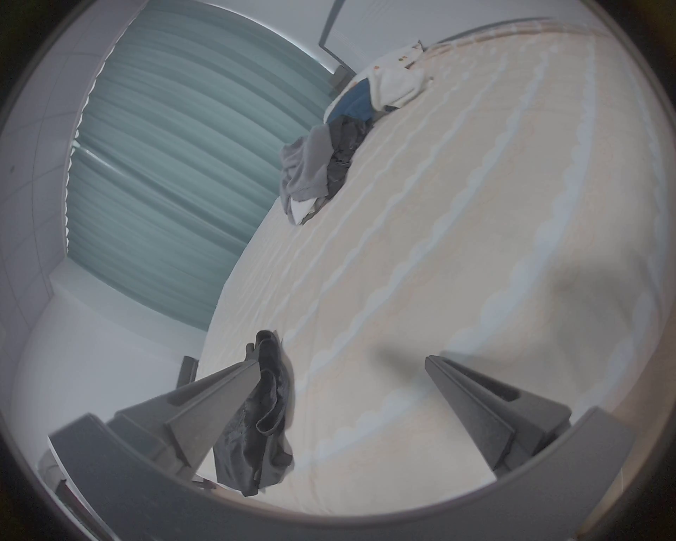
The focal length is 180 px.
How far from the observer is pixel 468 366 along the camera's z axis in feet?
0.270

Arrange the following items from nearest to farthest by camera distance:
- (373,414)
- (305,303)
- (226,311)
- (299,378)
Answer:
(373,414), (299,378), (305,303), (226,311)

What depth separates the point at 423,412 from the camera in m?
0.087

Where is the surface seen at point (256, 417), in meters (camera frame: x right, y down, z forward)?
(-0.102, 0.183, 0.180)

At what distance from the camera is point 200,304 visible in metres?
1.969

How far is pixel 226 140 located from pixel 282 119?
0.476m

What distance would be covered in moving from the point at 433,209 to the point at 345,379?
0.169 m

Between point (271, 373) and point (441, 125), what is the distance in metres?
0.395

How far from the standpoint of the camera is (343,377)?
0.144 meters

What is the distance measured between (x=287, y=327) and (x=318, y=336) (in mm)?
86

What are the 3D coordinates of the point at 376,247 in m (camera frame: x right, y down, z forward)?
(0.041, -0.025, 0.189)

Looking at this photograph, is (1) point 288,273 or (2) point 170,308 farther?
(2) point 170,308

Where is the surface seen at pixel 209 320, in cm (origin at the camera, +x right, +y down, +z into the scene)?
(-175.9, 68.0, 214.8)

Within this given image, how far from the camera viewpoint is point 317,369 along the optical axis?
0.172 metres

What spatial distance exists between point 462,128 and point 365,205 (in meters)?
0.159

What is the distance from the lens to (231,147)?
1169mm

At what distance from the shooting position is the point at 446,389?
2.67 inches

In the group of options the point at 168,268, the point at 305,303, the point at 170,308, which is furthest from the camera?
the point at 170,308

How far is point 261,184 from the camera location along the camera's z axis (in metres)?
1.419

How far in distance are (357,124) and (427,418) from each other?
21.29 inches

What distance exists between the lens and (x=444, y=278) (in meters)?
0.117

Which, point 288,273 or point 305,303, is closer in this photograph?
point 305,303

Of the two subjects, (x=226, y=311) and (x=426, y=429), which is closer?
(x=426, y=429)
